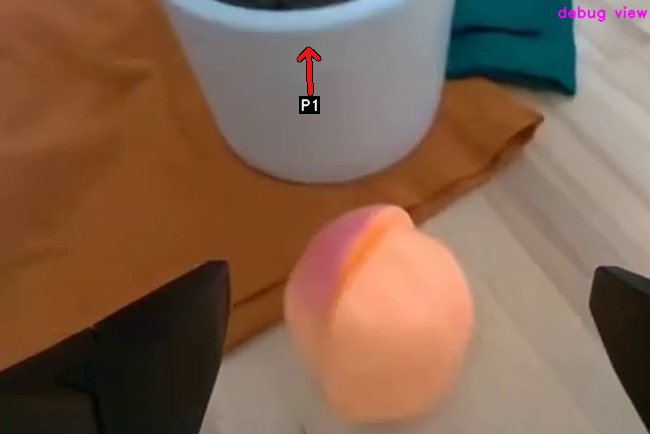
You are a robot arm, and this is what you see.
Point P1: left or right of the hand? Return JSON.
{"value": "left"}
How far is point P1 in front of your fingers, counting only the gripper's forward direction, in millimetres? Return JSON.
{"value_mm": 49}
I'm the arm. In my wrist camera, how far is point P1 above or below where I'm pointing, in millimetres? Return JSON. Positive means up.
{"up_mm": 44}
